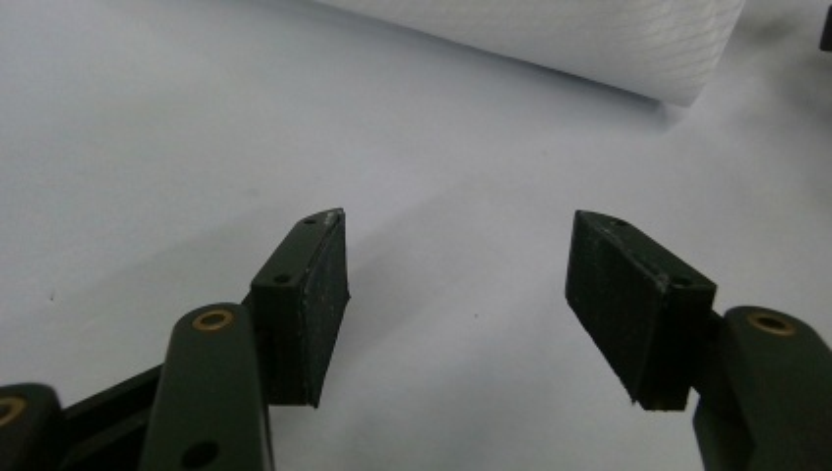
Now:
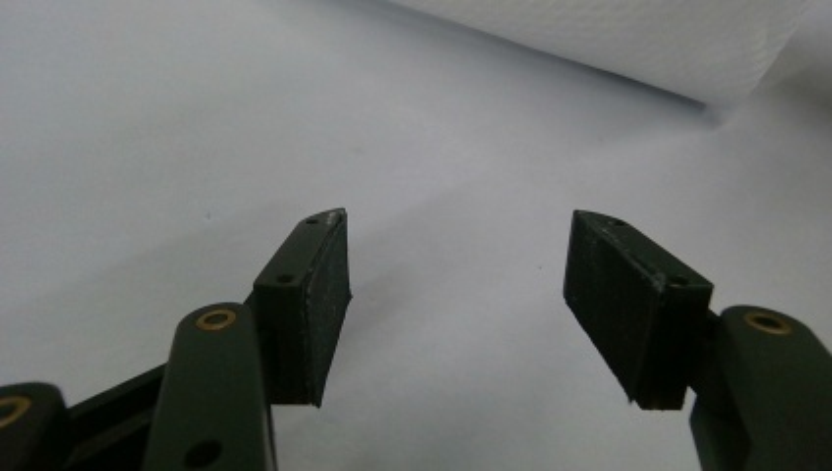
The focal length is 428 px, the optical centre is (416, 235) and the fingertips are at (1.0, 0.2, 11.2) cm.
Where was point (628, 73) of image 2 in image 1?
[578, 70]
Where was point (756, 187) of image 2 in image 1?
[718, 187]
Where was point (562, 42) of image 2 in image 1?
[505, 38]
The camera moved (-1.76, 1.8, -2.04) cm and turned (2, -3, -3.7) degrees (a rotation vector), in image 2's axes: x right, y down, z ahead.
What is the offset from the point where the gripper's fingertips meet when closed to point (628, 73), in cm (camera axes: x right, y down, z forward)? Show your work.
Match in image 1: (578, 70)
Lens distortion: small
Without the rotation = (578, 70) rotated by (-2, 3, 3.7) degrees = (612, 95)
Shift in y = 95 - 73 = 22 px
Pixels from centre = 95 - 235 = -140 px
Depth = (focal length × move down - pixels from centre × move ahead) / shift = (428 × 1.8 - (-140) × (-2.04)) / 22 = (770.4 - 285.6) / 22 = 484.8 / 22 = 22.0 cm
Right of the camera ≈ 11.1 cm
Down from the camera ≈ -8.4 cm
From the fingertips = (right, down, depth) - fingertips = (11.1, -8.4, 22.0) - (1.0, 0.2, 11.2) = (10.1, -8.6, 10.8) cm
Is that point where the fingertips would close? no
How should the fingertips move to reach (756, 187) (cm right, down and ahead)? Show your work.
Match in image 1: (718, 187)
Lens distortion: small
Without the rotation = (718, 187) rotated by (-2, 3, 3.7) degrees = (754, 221)
Shift in y = 221 - 187 = 34 px
Pixels from centre = 221 - 235 = -14 px
Depth = (focal length × move down - pixels from centre × move ahead) / shift = (428 × 1.8 - (-14) × (-2.04)) / 34 = (770.4 - 28.56) / 34 = 741.84 / 34 = 21.8 cm
Right of the camera ≈ 17.6 cm
Down from the camera ≈ -2.5 cm
From the fingertips = (right, down, depth) - fingertips = (17.6, -2.5, 21.8) - (1.0, 0.2, 11.2) = (16.6, -2.7, 10.6) cm
Is that point where the fingertips would close? no
